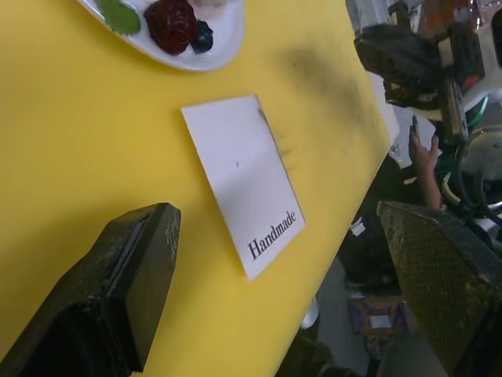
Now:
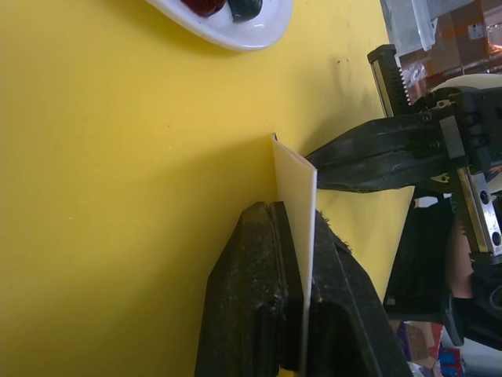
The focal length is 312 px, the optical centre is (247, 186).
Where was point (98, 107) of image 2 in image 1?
[114, 118]
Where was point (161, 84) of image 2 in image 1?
[148, 101]
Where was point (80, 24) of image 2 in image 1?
[102, 73]
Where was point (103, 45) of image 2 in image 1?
[114, 83]
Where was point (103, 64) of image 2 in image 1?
[115, 94]
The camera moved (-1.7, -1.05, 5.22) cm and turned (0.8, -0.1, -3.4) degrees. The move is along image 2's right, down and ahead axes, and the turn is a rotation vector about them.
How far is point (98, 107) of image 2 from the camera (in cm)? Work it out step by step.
Match in image 1: (114, 118)
Lens distortion: small
Corrected for the turn = (114, 118) rotated by (-0.8, 0.1, 3.4) degrees = (119, 115)
Shift in x = 119 - 98 = 21 px
Pixels from centre = 119 - 247 = -128 px
Depth = (focal length * move right - pixels from centre * move ahead) / shift = (312 * (-1.7) - (-128) * 5.22) / 21 = (-530.4 - (-668.16)) / 21 = 137.76 / 21 = 6.6 cm
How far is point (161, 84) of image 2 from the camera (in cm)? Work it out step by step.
Match in image 1: (148, 101)
Lens distortion: small
Corrected for the turn = (148, 101) rotated by (-0.8, 0.1, 3.4) degrees = (154, 100)
Shift in y = 100 - 84 = 16 px
Pixels from centre = 100 - 186 = -86 px
Depth = (focal length * move down - pixels from centre * move ahead) / shift = (312 * (-1.05) - (-86) * 5.22) / 16 = (-327.6 - (-448.92)) / 16 = 121.32 / 16 = 7.6 cm
